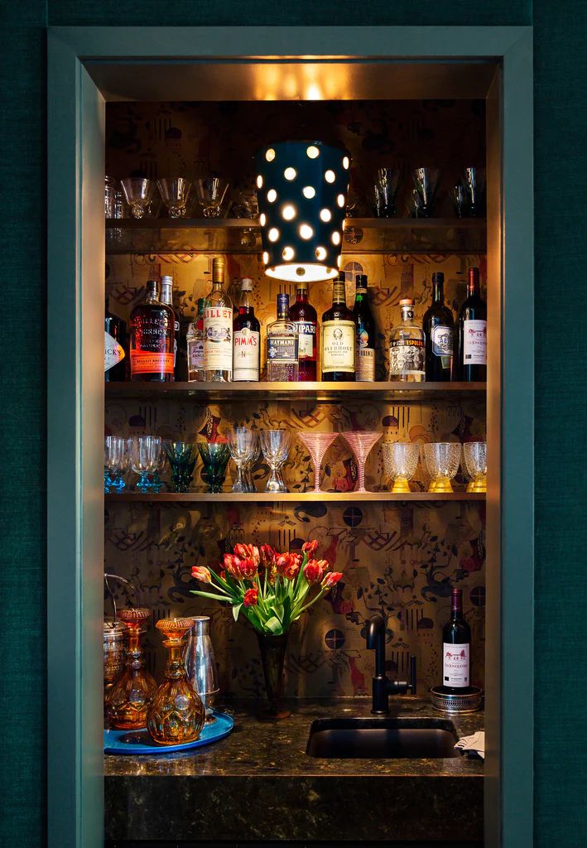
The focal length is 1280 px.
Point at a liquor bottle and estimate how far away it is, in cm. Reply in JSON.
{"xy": [218, 328], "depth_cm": 328.5}
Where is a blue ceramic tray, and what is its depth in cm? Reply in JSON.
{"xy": [151, 747], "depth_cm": 297.9}
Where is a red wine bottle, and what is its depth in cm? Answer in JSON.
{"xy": [473, 332], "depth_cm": 328.5}
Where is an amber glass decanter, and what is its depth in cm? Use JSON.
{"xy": [175, 691], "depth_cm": 299.5}
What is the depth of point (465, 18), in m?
2.465
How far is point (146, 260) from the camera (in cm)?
349.8
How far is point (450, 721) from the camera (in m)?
3.196
